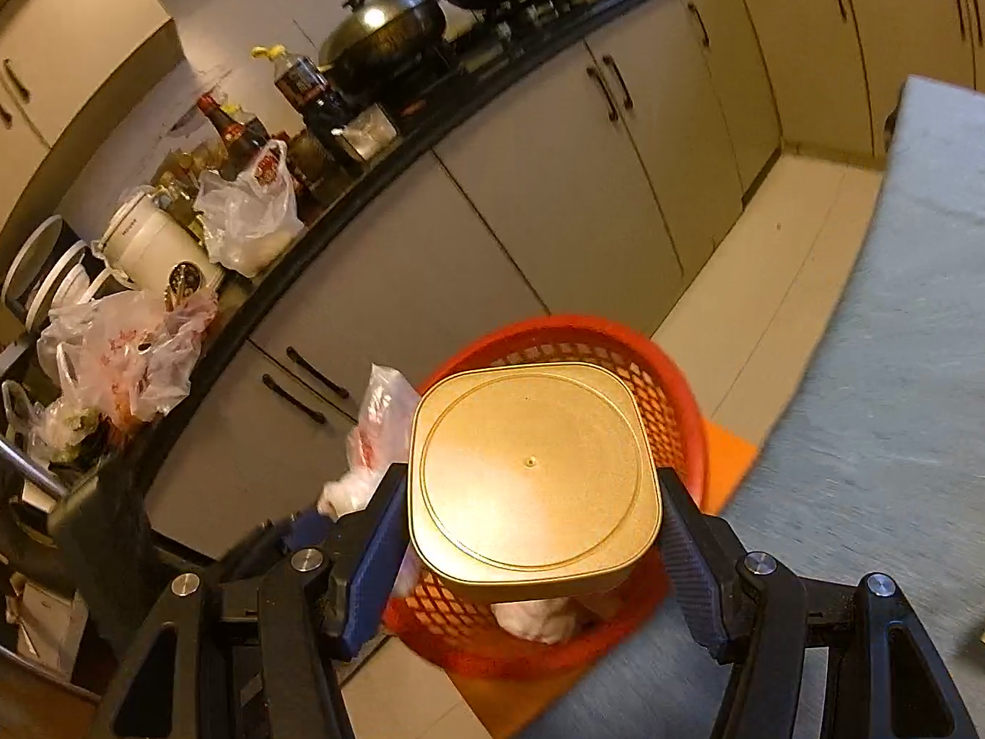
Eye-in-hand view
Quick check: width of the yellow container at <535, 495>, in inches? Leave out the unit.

2.4

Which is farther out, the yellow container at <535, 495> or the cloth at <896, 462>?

cloth

